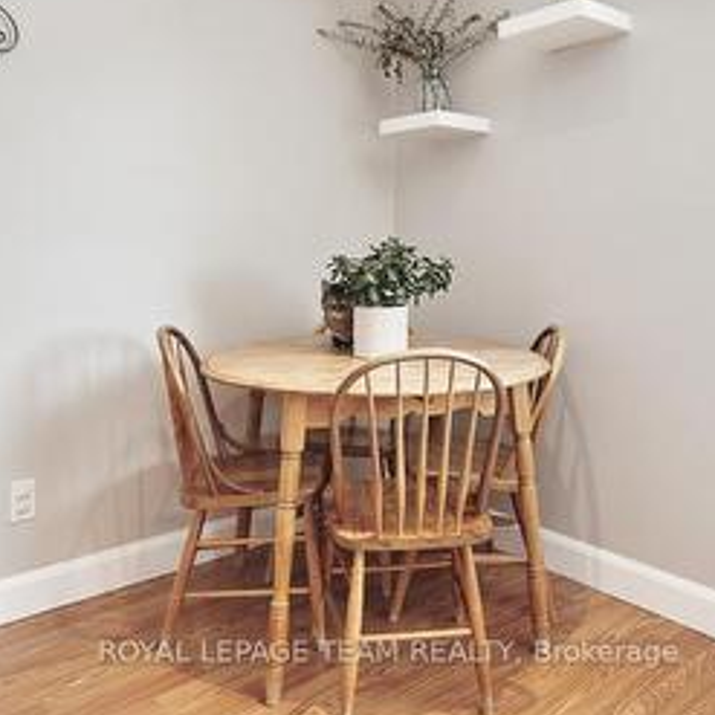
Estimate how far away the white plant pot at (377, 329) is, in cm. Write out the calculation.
Edges: (352, 332), (409, 332)
Physical size ≈ 16.6 cm
Size in the image = 409 - 352 = 57 px
Focal length ≈ 770 px
Distance = focal length * physical size / size in the image = 770 * 16.6 / 57 = 224.2 cm
